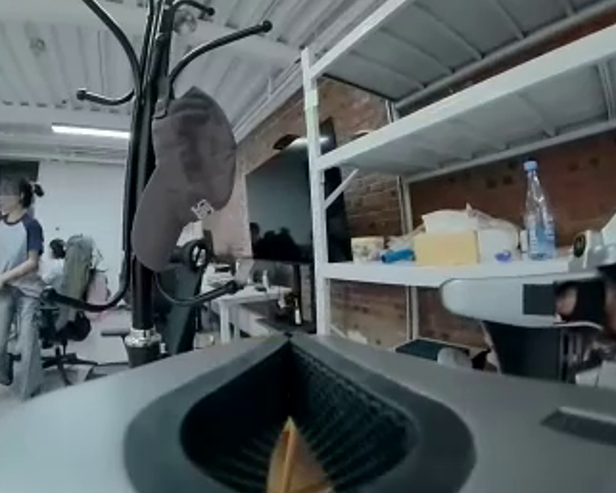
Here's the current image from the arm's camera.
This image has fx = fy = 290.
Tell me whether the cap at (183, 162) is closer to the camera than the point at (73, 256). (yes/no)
yes

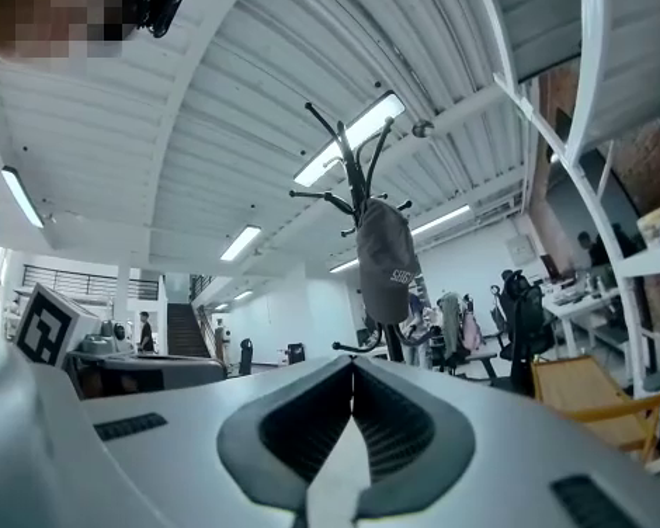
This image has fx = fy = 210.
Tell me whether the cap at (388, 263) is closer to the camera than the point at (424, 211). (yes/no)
yes

